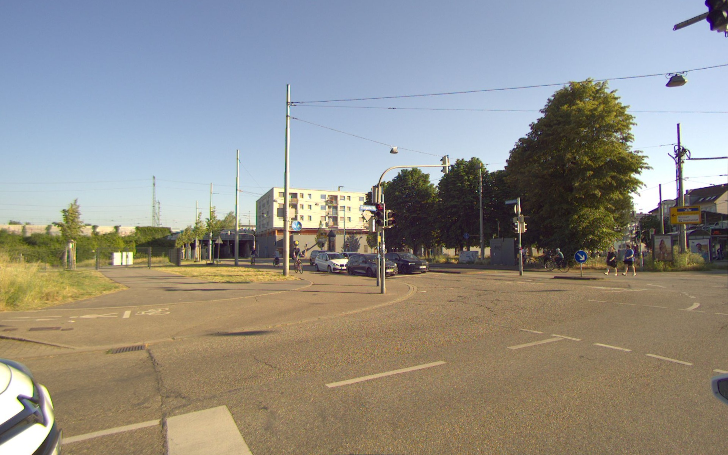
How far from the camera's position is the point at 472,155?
2026 inches

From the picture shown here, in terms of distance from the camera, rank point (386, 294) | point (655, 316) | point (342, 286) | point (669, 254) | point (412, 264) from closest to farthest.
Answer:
1. point (655, 316)
2. point (386, 294)
3. point (342, 286)
4. point (412, 264)
5. point (669, 254)

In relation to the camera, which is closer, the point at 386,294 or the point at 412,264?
the point at 386,294

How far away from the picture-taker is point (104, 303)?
10.3 meters

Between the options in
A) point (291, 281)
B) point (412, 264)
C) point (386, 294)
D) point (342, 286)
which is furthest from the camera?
point (412, 264)

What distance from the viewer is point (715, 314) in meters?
7.57

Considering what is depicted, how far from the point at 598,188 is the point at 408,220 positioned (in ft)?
94.1

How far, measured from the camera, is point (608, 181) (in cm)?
3106

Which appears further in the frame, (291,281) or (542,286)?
(291,281)

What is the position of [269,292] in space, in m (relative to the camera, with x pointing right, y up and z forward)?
(-3.27, -2.02, 12.58)

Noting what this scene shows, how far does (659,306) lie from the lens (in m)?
8.67

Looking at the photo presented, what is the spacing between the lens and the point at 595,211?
104 ft

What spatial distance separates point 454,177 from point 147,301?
143 ft

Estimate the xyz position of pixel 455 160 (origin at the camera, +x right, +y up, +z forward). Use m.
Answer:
(12.23, 9.32, 51.71)

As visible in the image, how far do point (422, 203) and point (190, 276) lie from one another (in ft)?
132

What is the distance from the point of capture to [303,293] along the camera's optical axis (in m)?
12.5

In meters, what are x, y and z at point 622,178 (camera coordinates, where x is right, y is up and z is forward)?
(21.02, 4.10, 30.73)

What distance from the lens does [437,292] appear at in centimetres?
1269

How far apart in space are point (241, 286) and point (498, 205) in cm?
4222

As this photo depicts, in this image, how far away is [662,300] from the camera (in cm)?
946

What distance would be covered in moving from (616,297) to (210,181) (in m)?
49.8

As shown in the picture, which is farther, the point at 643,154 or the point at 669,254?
the point at 643,154

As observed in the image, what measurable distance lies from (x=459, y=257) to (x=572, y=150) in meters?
15.5
